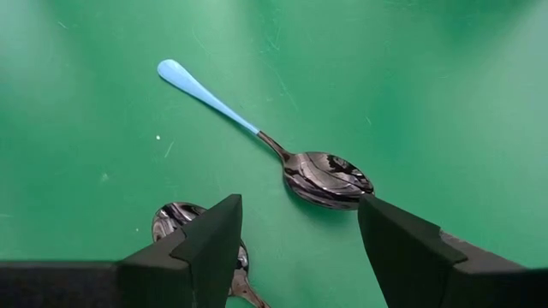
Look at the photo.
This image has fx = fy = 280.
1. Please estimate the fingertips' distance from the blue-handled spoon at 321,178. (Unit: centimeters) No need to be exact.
7 cm
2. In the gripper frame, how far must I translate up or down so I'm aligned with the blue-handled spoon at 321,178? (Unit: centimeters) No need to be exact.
down: 2 cm
